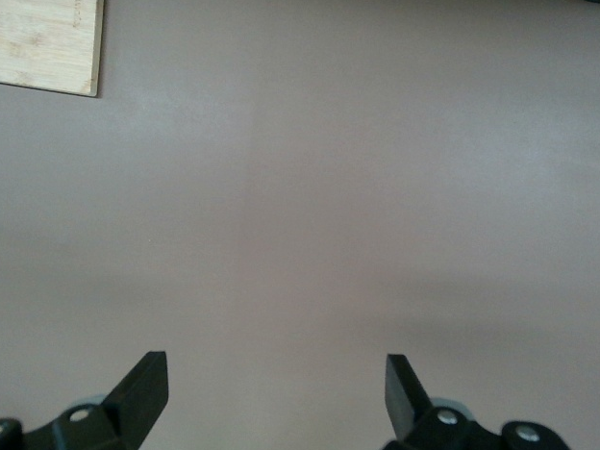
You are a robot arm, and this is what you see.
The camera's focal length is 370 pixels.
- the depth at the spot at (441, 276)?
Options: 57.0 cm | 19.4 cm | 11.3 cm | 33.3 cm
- 57.0 cm
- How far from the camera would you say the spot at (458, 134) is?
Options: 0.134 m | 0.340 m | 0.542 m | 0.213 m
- 0.542 m
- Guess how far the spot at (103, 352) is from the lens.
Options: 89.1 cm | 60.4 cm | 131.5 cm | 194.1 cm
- 60.4 cm
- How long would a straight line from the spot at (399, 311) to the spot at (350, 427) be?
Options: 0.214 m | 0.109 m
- 0.214 m
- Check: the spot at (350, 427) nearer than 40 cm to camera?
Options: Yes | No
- No
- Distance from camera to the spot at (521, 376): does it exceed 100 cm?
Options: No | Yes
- No
